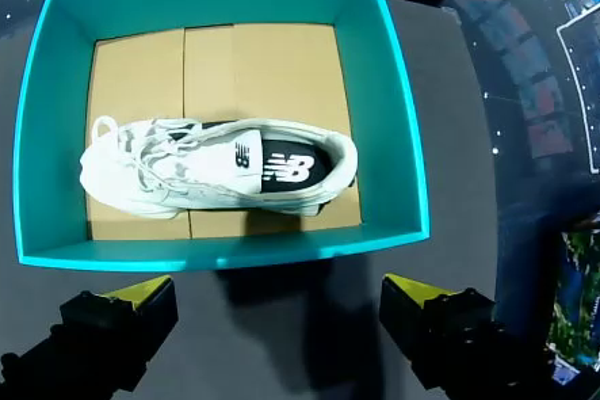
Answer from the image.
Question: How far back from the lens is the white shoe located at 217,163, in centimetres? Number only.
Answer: 24.0

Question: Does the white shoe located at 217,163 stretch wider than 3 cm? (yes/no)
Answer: yes

